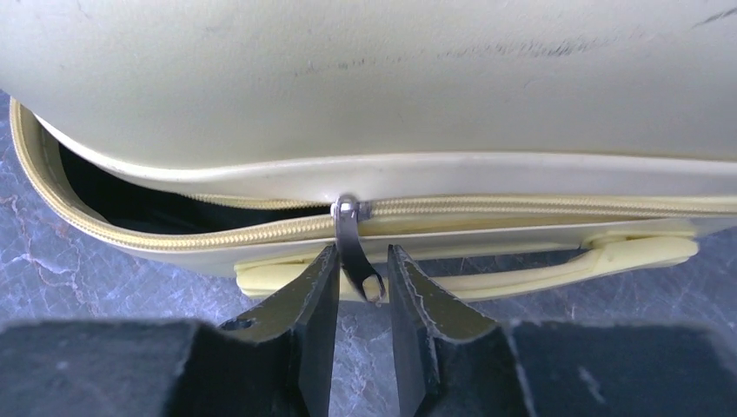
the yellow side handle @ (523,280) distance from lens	174mm
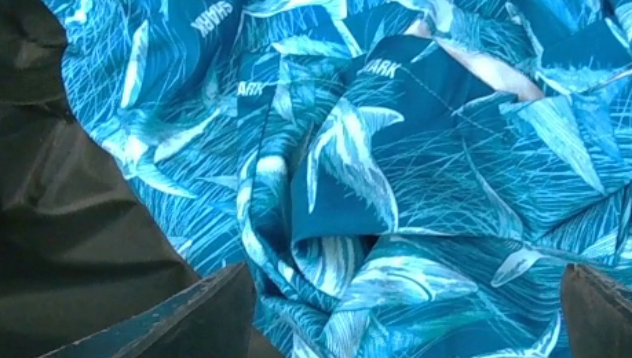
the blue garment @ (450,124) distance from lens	273mm
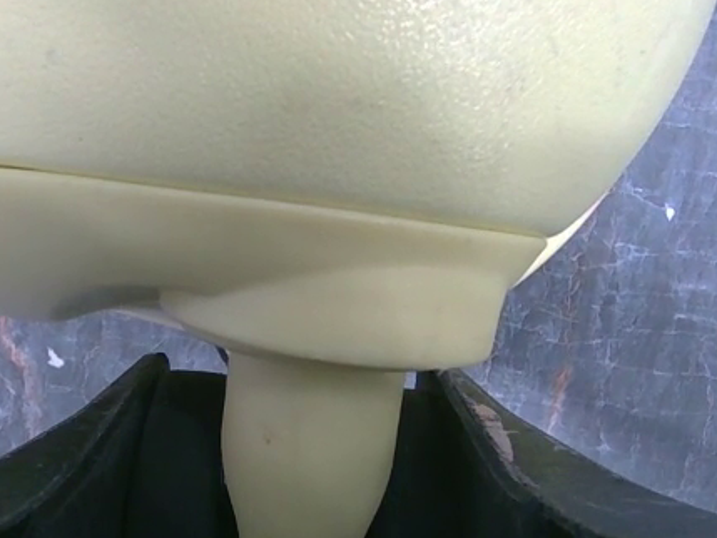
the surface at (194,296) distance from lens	100mm
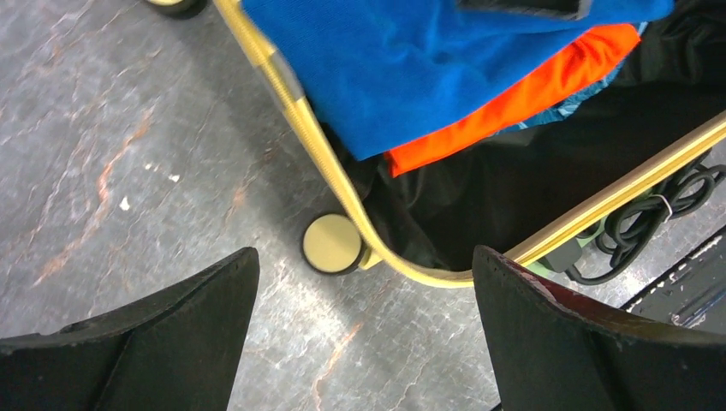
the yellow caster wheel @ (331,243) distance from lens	299mm
